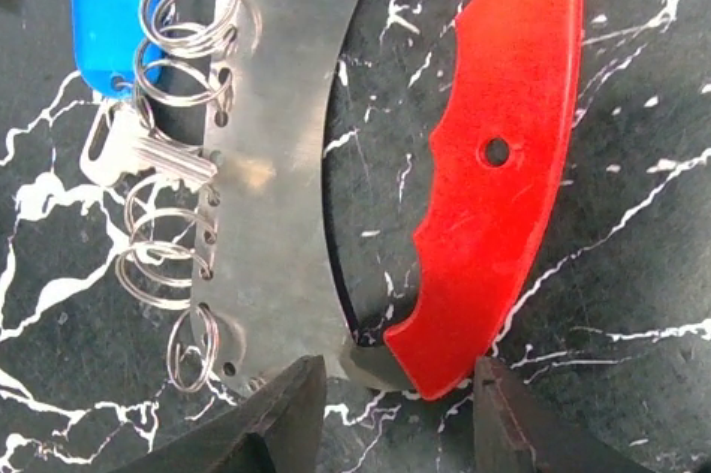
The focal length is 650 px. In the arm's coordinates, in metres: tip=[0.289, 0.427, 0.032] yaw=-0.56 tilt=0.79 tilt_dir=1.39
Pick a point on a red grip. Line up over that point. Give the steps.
Red grip: pixel (518, 26)
Spot straight below the gripper: (407, 362)
Offset right in the picture ≈ 0.027 m
Offset up in the picture ≈ 0.074 m
Picture right, in the arm's axes = (cos(yaw), sin(yaw)) = (cos(-0.56), sin(-0.56)) = (0.847, -0.531)
Picture up, in the arm's axes = (-sin(yaw), cos(yaw)) = (0.531, 0.847)
Move = offset right · picture right + offset up · picture up = 0.027 · (0.847, -0.531) + 0.074 · (0.531, 0.847) = (0.062, 0.048) m
New position = tip + move = (0.289, 0.427) + (0.062, 0.048) = (0.351, 0.475) m
Distance to move = √(0.062² + 0.048²) = 0.078 m
Lined up to begin with (within 0.02 m)? 0.078 ≥ 0.02, so no
